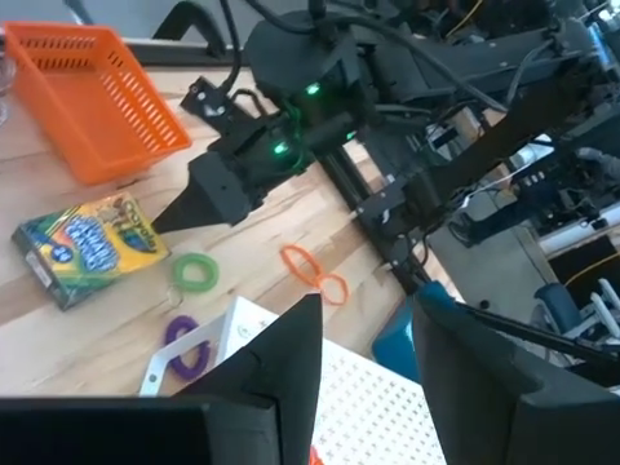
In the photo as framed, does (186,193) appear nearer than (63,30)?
Yes

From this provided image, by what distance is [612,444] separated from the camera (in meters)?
0.039

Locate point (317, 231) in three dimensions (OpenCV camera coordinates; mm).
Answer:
(12, -1, 641)

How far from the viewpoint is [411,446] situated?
0.356 meters

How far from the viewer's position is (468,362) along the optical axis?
0.071 m

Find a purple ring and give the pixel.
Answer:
(199, 366)

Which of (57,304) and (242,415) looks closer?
(242,415)

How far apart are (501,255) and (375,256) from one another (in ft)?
11.009

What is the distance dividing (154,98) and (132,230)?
0.515 feet

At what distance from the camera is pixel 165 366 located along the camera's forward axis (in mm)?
386

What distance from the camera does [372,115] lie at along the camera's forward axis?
0.328 m

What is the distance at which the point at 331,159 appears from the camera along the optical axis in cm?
74.5

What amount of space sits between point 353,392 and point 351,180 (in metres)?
0.494

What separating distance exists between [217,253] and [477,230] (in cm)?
296.8

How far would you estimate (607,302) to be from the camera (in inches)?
100.18

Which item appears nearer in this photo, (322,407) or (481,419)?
(481,419)

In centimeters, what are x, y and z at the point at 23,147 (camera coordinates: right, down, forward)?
(-25.9, -7.7, 39.2)

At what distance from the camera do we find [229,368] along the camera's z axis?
0.217 ft
